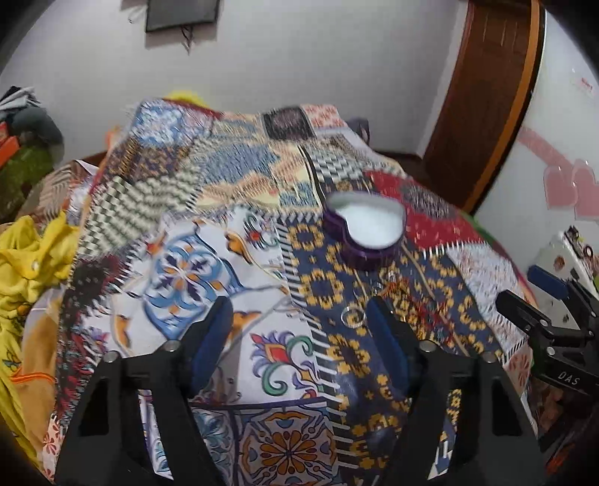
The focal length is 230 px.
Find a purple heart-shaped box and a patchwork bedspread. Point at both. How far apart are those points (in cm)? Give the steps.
Purple heart-shaped box: pixel (367, 223), depth ~ 24.9 cm
Patchwork bedspread: pixel (206, 205), depth ~ 26.6 cm
Offset in the image plane ~ 19.2 cm
Depth offset = 26.6 - 24.9 = 1.7 cm
Straight-line distance = sqrt(offset in the image plane**2 + depth offset**2) = sqrt(19.2**2 + 1.7**2) = 19.3 cm
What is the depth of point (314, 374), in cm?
13.0
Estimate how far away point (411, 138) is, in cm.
183.7
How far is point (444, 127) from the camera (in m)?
1.582
